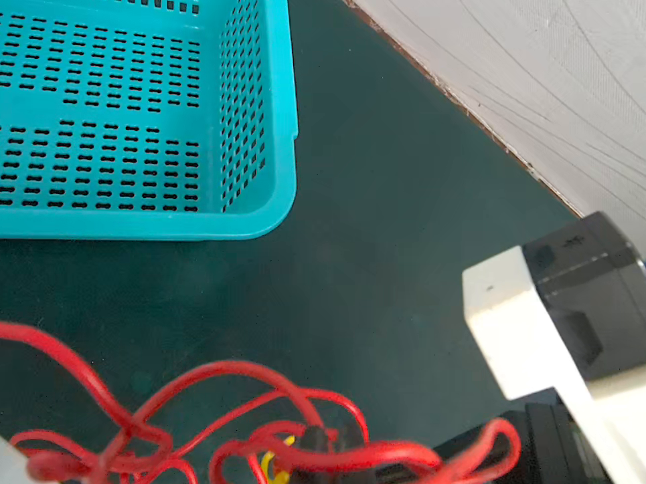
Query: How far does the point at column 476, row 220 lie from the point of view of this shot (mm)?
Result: 429mm.
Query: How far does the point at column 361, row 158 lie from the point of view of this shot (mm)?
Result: 413mm.
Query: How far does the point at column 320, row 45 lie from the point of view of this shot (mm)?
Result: 445mm.
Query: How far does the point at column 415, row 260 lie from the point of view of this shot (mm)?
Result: 394mm.
